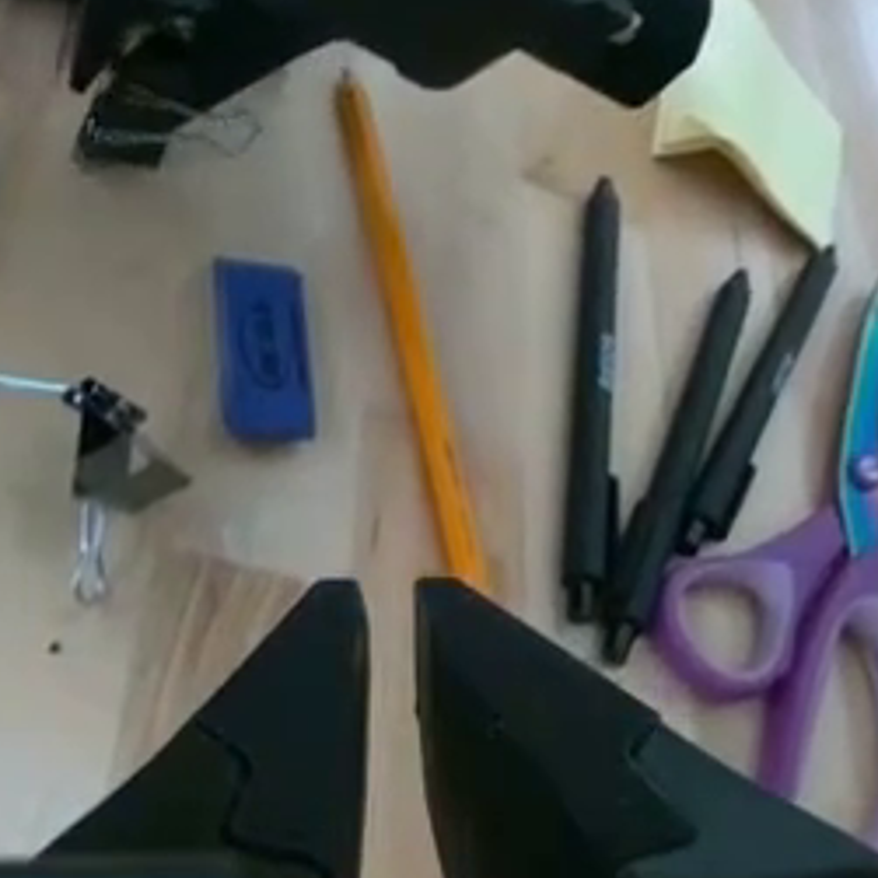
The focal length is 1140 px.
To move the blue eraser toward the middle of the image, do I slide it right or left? right
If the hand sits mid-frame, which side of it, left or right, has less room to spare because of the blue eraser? left
